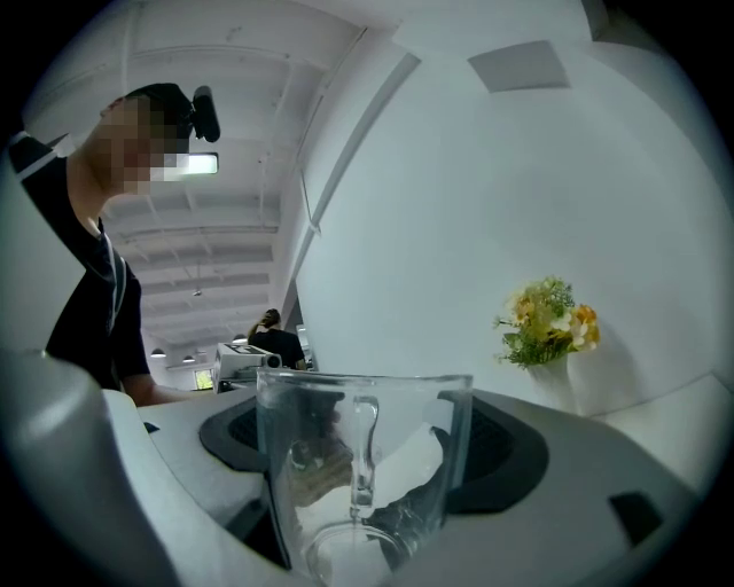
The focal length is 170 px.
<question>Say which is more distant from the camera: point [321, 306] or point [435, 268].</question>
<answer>point [321, 306]</answer>
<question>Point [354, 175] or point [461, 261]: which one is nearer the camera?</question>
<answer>point [461, 261]</answer>
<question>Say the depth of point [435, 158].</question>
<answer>48.1 cm</answer>
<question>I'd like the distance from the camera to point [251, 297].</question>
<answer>483.8 cm</answer>
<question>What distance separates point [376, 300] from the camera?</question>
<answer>81.1 cm</answer>
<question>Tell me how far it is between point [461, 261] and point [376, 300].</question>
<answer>43.3 cm</answer>
